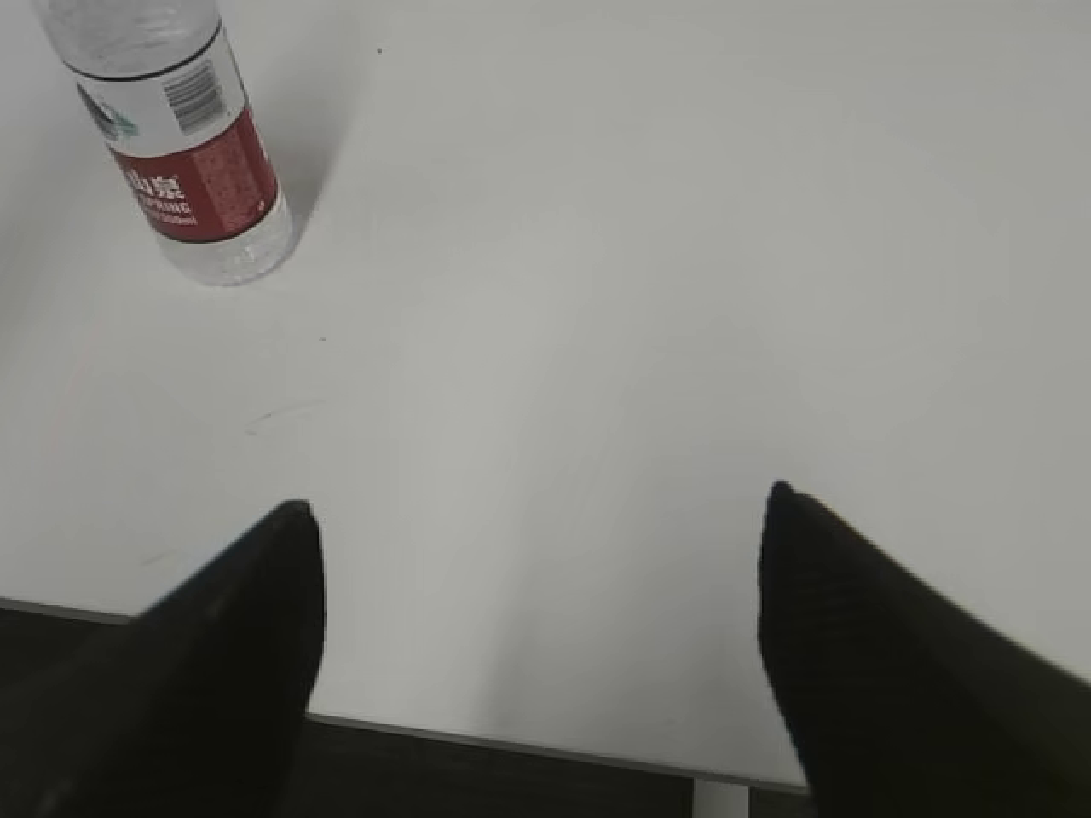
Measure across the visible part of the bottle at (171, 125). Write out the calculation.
Real span ≈ 6.0 cm
Edge pixels: (113, 155), (244, 89)
Apparent span = sqrt((244 - 113)^2 + (155 - 89)^2) = 147 px
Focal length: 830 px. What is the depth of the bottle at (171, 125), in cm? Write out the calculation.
Distance from the camera = focal length * real span / apparent span = 830 * 6.0 / 147 = 33.9 cm
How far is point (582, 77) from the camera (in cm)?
51.5
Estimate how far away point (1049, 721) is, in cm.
6.7
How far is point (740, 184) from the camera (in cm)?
46.5
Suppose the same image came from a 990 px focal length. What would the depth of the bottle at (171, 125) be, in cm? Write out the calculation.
Distance from the camera = focal length * real span / apparent span = 990 * 6.0 / 147 = 40.4 cm
